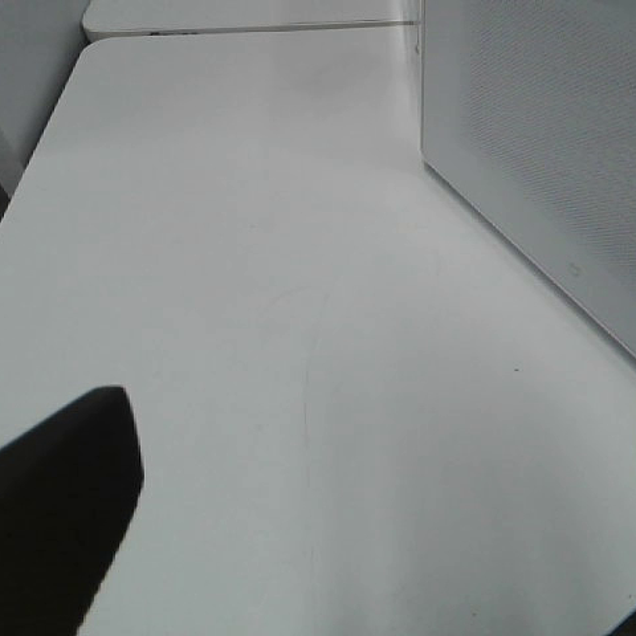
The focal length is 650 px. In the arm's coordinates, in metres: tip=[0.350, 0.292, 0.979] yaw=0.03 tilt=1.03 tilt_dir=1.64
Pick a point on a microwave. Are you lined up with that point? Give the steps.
Microwave: pixel (635, 159)
Going straight down, the gripper lands: below the image
Error right in the image: about 0.121 m
Error up in the image: about 0.215 m
Image right, in the arm's axes = (cos(yaw), sin(yaw)) = (cos(0.03), sin(0.03)) = (1.000, 0.030)
Image up, in the arm's axes = (-sin(yaw), cos(yaw)) = (-0.030, 1.000)
Move = error right * image right + error up * image up = 0.121 * (1.000, 0.030) + 0.215 * (-0.030, 1.000) = (0.115, 0.219) m
Target = tip + move = (0.350, 0.292) + (0.115, 0.219) = (0.465, 0.511) m
Length of the move = sqrt(0.115^2 + 0.219^2) = 0.247 m
Lined up (within 0.02 m)? 0.247 >= 0.02, so no
